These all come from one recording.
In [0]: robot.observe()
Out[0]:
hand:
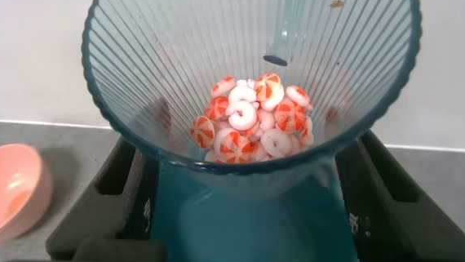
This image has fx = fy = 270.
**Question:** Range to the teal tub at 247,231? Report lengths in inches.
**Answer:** Approximately 13.6 inches

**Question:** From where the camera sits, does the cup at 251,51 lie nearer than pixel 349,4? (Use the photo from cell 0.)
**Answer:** No

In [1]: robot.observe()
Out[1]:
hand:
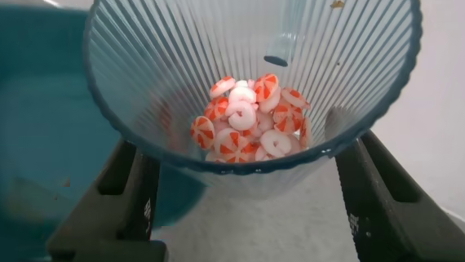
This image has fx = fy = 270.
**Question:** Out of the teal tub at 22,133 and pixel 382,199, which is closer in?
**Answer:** Pixel 382,199

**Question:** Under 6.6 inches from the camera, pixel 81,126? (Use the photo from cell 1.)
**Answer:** No

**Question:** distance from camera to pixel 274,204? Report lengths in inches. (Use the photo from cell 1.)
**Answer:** Approximately 14.3 inches

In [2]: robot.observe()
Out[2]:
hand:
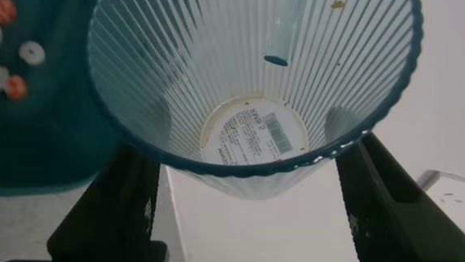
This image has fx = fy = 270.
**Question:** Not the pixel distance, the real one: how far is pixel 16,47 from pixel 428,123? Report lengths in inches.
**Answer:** Approximately 15.5 inches

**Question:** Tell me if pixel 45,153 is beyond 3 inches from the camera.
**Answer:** Yes

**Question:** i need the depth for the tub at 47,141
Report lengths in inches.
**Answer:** Approximately 7.6 inches

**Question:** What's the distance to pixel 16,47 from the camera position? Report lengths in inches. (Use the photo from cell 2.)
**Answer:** Approximately 7.1 inches

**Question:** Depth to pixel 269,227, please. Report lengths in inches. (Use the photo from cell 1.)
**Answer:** Approximately 13.6 inches

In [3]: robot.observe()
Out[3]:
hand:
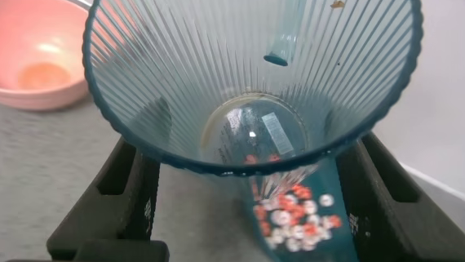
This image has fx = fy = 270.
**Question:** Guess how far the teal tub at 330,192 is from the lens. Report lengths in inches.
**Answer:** Approximately 15.0 inches

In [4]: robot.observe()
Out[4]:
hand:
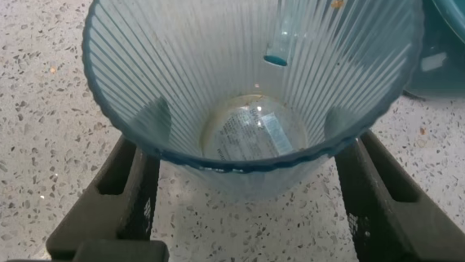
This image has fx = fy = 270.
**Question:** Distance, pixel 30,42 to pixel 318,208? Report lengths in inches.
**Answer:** Approximately 8.5 inches

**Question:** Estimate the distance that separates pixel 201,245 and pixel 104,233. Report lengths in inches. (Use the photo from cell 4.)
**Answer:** Approximately 3.7 inches

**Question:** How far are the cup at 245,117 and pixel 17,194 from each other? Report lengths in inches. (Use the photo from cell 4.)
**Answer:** Approximately 5.4 inches

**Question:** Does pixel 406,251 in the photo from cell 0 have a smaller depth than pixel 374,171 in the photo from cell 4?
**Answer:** Yes

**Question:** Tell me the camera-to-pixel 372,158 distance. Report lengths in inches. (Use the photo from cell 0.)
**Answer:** Approximately 3.7 inches

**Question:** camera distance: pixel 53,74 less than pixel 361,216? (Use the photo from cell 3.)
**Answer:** No

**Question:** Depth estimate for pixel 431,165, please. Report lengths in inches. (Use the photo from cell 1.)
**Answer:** Approximately 17.9 inches

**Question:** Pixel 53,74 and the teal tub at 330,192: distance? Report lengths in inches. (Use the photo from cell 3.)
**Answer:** Approximately 15.8 inches

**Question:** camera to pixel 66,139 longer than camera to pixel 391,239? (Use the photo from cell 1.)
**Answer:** Yes

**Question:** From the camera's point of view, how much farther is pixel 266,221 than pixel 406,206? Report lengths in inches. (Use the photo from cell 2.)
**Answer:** Approximately 17.7 inches

